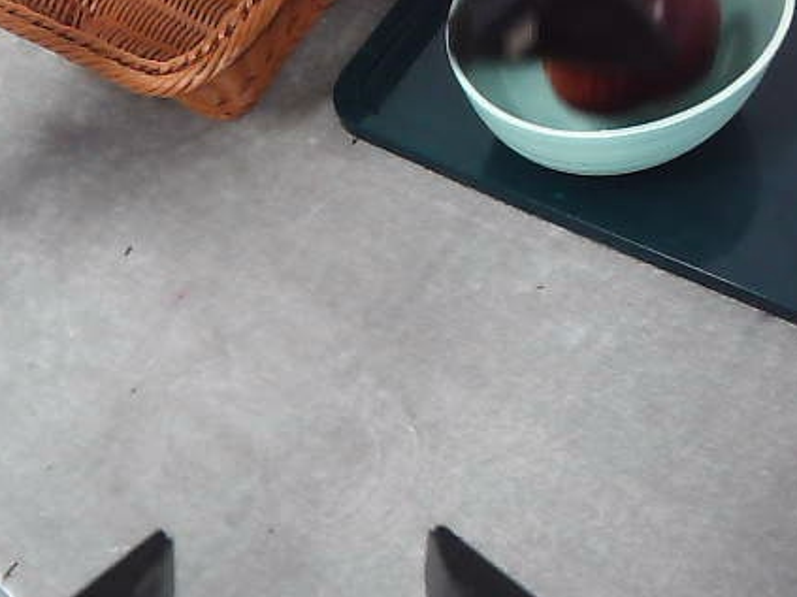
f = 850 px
Which way is the dark tray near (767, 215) from the gripper, left or right? Use a full sentence.
Relative to the end effector, the dark tray falls on the right.

How far forward of the tool tip is the dark tray, along the tool axis? Roughly is fine. Use a full sentence.
Only counting the approach direction, the dark tray is forward of the fingertip plane by 8 in.

to point at the basket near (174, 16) how must the gripper move in left right and up down
Roughly is fine. Use a full sentence.
The sideways and vertical offset from the gripper's axis to the basket is 3 in left and 3 in up.

Approach-axis distance from fingertips to the basket, please. Roughly is fine. Use a full sentence.
Projected onto the approach axis, the distance from the fingertips to the basket comes to 16 in.

